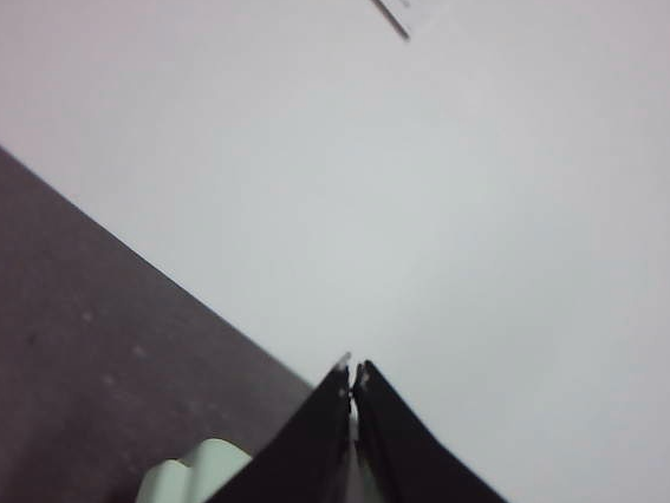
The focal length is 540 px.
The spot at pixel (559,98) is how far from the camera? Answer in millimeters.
Around 766mm.
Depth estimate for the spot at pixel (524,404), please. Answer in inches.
Roughly 36.9in from the viewpoint.
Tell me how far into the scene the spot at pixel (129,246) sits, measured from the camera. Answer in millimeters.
About 754mm from the camera.
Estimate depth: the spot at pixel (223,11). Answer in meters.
Looks like 0.678m.
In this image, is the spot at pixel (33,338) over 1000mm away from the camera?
No
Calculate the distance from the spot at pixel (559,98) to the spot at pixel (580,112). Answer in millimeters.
Looks like 41mm.
